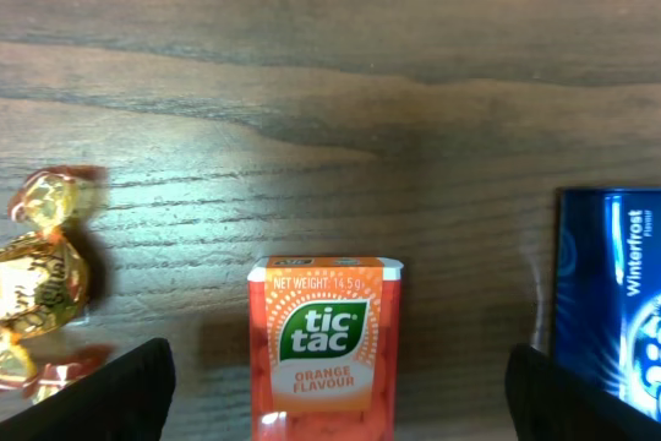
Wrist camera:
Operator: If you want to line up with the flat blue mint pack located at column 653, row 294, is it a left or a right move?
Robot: right
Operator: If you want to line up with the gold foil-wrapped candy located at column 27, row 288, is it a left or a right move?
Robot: left
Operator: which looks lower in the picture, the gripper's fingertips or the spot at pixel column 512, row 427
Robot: the spot at pixel column 512, row 427
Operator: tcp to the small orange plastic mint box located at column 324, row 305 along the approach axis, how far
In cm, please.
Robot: roughly 0.9 centimeters
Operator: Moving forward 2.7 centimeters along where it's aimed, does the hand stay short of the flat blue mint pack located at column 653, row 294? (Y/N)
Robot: N
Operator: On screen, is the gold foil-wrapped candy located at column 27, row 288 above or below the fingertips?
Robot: above
